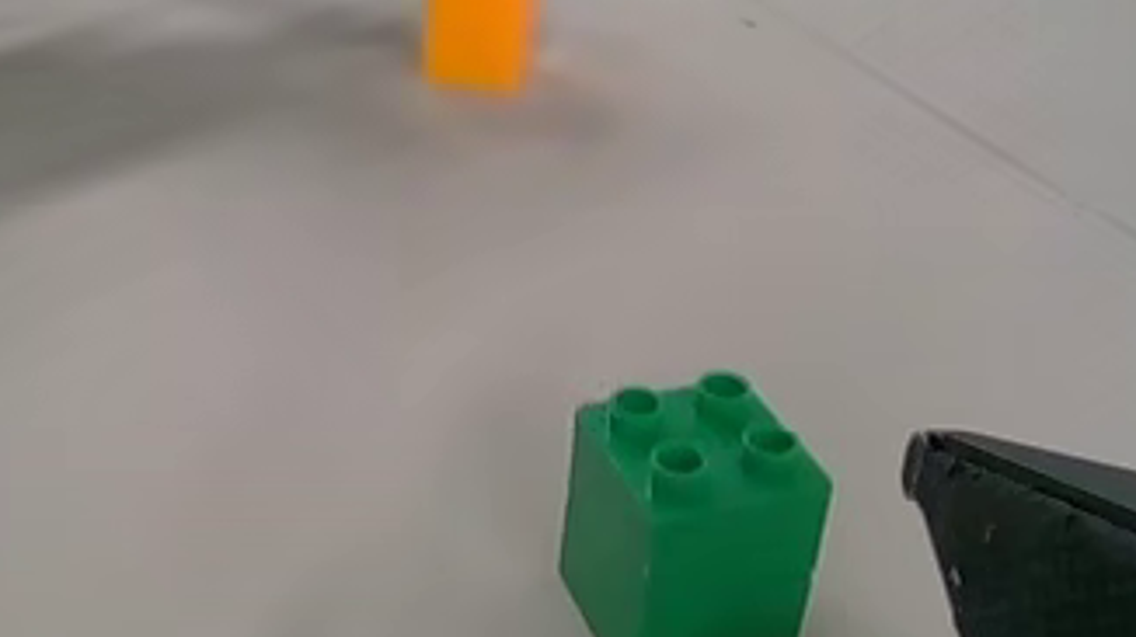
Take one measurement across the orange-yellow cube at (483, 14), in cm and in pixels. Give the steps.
Physical size ≈ 3.4 cm
Edges: (428, 9), (536, 19)
Size in the image = √((536 - 428)² + (19 - 9)²) = 108 px
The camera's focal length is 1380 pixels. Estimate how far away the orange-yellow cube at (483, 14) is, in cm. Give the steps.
Depth = focal length × physical size / size in the image = 1380 × 3.4 / 108 = 43.4 cm
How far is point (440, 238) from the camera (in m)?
0.363
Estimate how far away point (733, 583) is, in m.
0.220
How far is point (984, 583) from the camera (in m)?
0.094
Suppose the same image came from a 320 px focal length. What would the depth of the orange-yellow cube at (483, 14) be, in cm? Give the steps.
Depth = focal length × physical size / size in the image = 320 × 3.4 / 108 = 10.1 cm
